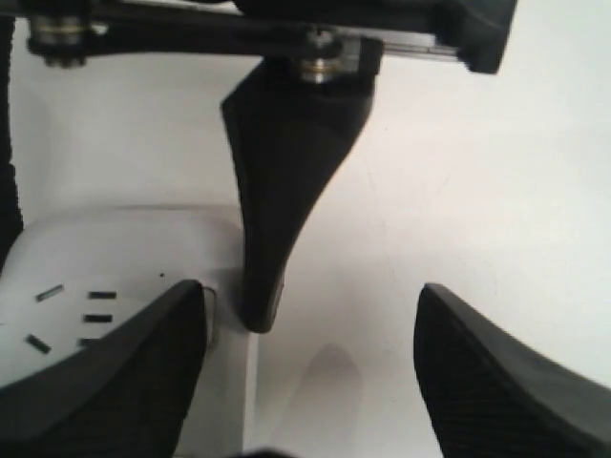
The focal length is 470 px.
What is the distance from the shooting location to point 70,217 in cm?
14.1

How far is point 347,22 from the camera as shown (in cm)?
8.6

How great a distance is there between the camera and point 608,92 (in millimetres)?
196

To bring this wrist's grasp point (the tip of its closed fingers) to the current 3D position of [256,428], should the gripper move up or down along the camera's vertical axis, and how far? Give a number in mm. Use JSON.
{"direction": "down", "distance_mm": 33}

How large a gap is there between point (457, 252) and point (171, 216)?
0.098 metres

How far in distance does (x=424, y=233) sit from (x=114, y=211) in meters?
0.104

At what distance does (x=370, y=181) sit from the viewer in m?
0.176

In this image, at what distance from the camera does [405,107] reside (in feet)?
0.618

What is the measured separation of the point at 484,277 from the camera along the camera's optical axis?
0.164 meters

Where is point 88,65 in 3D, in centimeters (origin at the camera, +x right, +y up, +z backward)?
(-8.6, 5.8, -18.9)

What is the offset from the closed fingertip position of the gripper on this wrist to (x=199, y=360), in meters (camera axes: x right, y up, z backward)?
(-0.027, -0.003, 0.005)

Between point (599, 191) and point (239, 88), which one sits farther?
point (599, 191)

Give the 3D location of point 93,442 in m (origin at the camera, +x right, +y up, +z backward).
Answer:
(-0.027, -0.030, -0.061)

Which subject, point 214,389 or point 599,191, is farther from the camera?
point 599,191

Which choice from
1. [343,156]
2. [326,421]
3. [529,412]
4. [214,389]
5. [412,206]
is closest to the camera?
[529,412]

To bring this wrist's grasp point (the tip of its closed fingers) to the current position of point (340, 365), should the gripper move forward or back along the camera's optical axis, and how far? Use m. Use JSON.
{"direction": "forward", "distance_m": 0.031}

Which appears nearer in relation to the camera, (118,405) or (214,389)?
(118,405)

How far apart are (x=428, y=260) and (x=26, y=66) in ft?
0.566

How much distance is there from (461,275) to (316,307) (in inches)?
2.04

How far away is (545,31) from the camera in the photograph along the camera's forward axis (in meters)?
0.206

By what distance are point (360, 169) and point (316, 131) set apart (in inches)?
3.90

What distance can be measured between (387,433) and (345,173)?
89 mm

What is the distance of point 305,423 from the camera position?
145 mm

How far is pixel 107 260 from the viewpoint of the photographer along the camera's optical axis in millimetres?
135

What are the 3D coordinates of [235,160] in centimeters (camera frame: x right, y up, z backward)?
(-1.3, 0.9, -8.8)

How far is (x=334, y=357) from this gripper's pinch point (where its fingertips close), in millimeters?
36

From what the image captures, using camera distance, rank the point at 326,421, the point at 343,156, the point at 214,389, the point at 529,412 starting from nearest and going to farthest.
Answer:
1. the point at 529,412
2. the point at 343,156
3. the point at 214,389
4. the point at 326,421
